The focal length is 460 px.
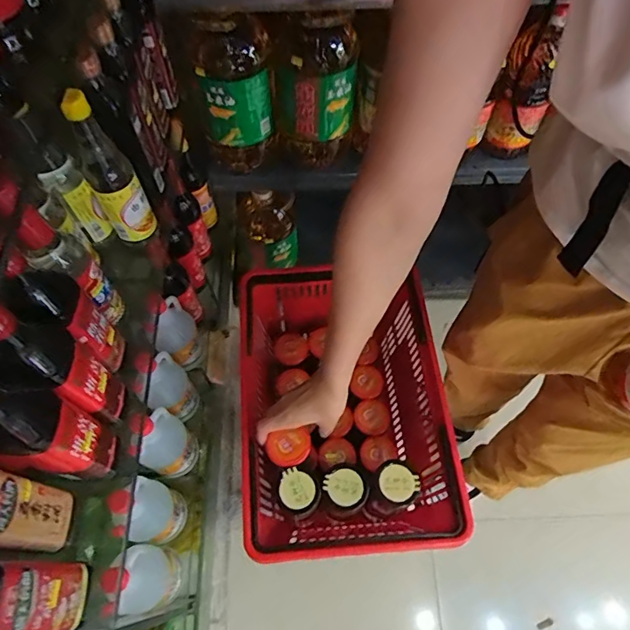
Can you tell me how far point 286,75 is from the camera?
0.873 metres

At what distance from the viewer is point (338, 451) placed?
0.816 metres

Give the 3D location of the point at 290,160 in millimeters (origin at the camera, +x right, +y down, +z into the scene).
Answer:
(-54, -336, 1004)

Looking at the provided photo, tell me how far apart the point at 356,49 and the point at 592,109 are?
0.698 meters

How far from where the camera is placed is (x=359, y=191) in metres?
0.391

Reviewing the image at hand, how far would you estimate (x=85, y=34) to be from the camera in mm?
524

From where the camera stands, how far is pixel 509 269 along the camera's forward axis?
0.574 m

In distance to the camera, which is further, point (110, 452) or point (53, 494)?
point (110, 452)

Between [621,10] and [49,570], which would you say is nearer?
[621,10]

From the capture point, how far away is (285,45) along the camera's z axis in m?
0.834

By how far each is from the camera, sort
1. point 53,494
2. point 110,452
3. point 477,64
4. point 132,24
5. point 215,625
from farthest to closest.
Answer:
point 215,625, point 132,24, point 110,452, point 53,494, point 477,64

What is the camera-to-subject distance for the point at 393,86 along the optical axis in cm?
31.9

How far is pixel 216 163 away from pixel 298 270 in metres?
0.372

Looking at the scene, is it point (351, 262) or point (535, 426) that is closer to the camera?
point (351, 262)

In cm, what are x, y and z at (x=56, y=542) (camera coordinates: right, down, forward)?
(-27.0, 23.8, 48.4)

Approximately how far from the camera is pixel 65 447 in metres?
0.440

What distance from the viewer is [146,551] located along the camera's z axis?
0.657 m

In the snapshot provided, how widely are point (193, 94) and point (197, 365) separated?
529 mm

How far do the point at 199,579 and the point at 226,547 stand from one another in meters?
0.271

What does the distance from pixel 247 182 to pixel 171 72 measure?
27.6cm

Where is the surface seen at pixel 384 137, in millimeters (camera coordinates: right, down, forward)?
(53, -135, 352)

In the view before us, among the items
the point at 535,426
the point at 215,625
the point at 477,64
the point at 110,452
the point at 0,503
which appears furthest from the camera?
the point at 215,625

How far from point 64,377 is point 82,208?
0.282 meters
